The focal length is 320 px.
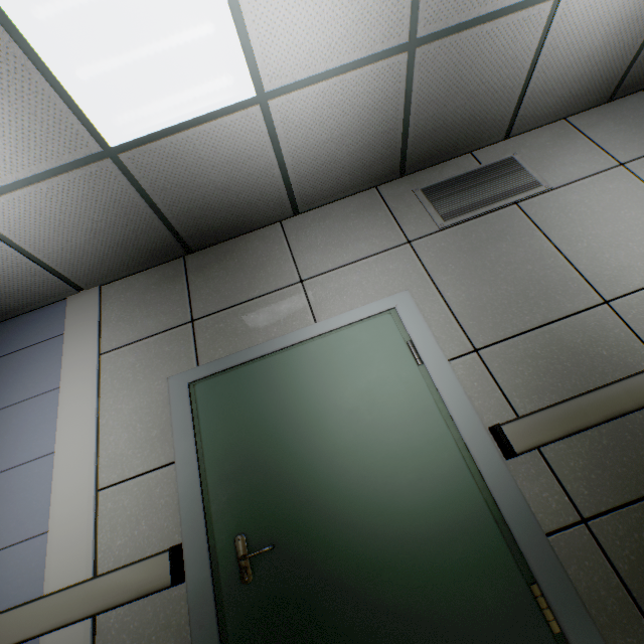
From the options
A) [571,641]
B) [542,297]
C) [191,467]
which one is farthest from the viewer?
[542,297]

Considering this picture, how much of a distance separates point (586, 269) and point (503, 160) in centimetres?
121

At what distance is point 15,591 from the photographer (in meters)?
1.88

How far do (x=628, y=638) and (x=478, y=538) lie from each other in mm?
665

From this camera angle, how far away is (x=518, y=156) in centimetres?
280

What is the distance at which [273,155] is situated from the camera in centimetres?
234

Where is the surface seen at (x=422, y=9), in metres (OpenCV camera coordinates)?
(0.59, -1.83, 1.88)

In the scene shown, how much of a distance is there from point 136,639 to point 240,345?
5.55 ft

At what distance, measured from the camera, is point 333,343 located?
7.45 ft

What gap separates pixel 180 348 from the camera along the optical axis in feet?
8.06

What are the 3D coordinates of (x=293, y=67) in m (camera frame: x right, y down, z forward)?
(-0.17, -1.52, 1.93)

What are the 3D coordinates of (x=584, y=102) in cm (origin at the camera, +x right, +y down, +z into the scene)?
(230, -193, 283)

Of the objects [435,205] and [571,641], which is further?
[435,205]

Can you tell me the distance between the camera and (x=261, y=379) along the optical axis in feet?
7.31

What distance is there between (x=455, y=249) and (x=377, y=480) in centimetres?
175

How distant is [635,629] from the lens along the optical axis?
1.44 metres

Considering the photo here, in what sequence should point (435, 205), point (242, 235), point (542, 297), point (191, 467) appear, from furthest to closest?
point (242, 235)
point (435, 205)
point (542, 297)
point (191, 467)

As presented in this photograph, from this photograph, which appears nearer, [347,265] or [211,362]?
[211,362]

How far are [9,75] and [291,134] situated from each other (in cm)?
149

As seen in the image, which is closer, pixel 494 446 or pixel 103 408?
pixel 494 446

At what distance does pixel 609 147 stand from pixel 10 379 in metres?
5.26

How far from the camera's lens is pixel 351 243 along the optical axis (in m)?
2.66

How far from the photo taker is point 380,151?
102 inches
